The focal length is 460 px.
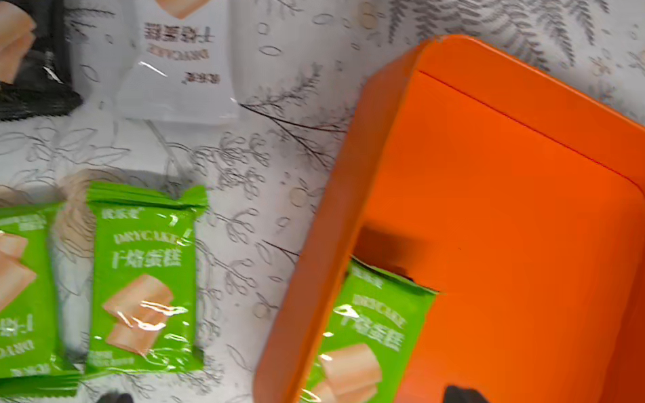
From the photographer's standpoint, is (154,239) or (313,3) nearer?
(154,239)

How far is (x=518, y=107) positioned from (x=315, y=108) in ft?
0.337

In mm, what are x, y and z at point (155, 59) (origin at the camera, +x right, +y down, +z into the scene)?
(-75, -60, 195)

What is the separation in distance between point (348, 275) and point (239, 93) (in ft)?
0.317

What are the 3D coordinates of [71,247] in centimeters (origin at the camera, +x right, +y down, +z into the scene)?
(-11.6, 2.0, 20.4)

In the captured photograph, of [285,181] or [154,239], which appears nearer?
[154,239]

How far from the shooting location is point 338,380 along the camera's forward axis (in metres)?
0.205

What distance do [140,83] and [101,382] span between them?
12.9 centimetres

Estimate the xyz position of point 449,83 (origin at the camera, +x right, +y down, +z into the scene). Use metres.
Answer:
(0.065, -0.059, 0.243)

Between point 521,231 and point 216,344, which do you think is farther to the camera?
point 521,231

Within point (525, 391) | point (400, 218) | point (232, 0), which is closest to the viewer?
point (232, 0)

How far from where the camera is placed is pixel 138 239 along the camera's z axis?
0.651 ft

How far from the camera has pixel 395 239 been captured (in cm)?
24.2

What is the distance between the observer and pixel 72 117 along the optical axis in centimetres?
20.1

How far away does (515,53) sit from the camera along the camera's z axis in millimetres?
259

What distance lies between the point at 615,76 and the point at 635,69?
0.047 feet

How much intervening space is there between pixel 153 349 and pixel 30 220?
0.244 feet

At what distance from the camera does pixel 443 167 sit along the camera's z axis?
0.814 ft

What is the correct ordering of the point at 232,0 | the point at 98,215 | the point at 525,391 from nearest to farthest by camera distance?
the point at 98,215, the point at 232,0, the point at 525,391

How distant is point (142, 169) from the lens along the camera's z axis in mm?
211

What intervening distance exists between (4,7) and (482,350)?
276 mm

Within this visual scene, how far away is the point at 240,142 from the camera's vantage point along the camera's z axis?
22.2 cm

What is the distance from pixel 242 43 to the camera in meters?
0.220
